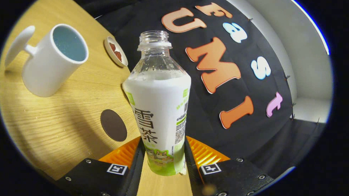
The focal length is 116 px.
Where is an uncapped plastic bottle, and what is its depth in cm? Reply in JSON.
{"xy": [159, 106], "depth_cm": 8.1}
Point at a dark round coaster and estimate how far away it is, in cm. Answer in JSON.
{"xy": [113, 125], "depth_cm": 26.3}
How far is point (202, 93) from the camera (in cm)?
66.1
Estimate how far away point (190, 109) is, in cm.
65.8
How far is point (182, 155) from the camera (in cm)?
12.0
